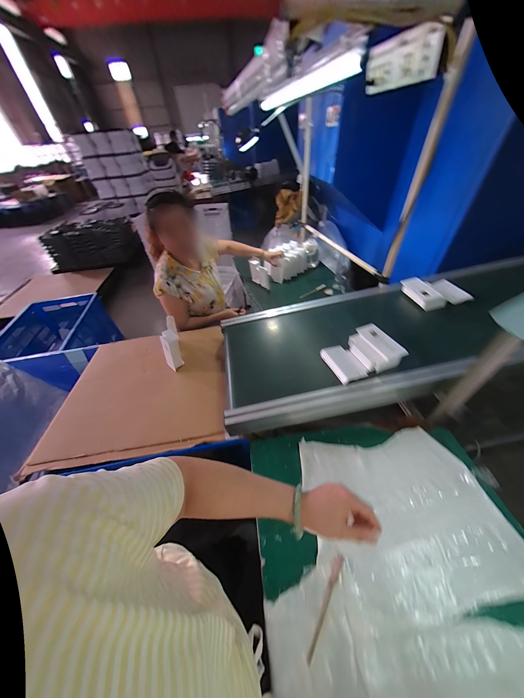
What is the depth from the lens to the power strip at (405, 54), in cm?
73.8
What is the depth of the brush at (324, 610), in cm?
43.8
